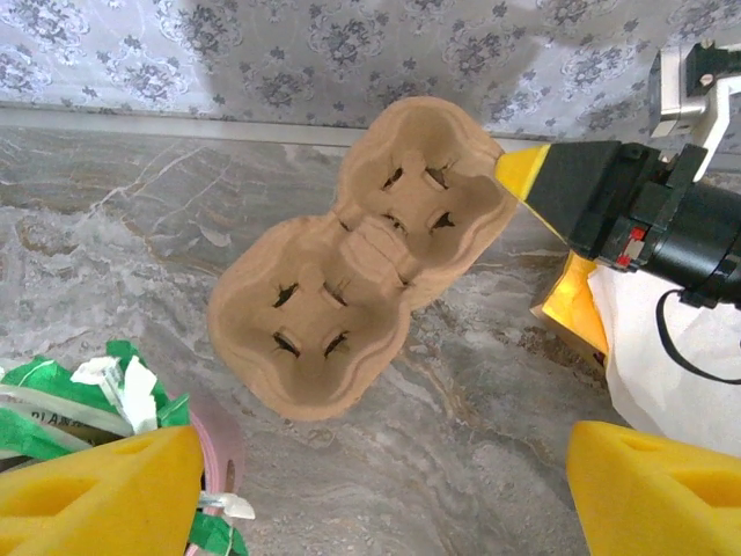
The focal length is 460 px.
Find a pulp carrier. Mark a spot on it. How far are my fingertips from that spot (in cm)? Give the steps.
Where the fingertips would meet: at (382, 449), depth ≈ 9.3 cm
Pulp carrier: at (347, 289), depth ≈ 30.0 cm
Ahead = object depth − fingertip depth = 30.0 − 9.3 = 20.7 cm
Right of the fingertips ≈ -2.0 cm
Down from the fingertips ≈ -2.8 cm
Straight-line distance = √(ahead² + right² + down²) = √(20.7² + (-2.0)² + (-2.8)²) = 21.0 cm
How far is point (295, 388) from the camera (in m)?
0.268
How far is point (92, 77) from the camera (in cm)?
40.2
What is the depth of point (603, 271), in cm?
36.6
